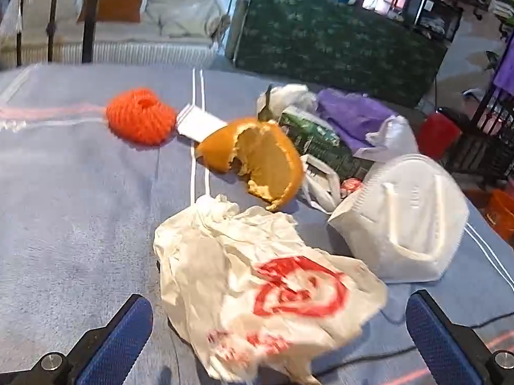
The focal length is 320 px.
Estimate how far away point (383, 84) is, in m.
2.511
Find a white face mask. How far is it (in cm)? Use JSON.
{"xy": [405, 220], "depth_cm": 19.8}
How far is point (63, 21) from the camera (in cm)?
119.4
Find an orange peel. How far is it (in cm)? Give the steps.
Pixel: (268, 155)
Opposite edges: (219, 129), (300, 186)
Size in pixels = sqrt((300 - 219)^2 + (186 - 129)^2) = 99 px
Actual size: about 9.0 cm
Depth = focal length * actual size / size in pixels = 320 * 9.0 / 99 = 29.1 cm
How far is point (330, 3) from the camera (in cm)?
196.8
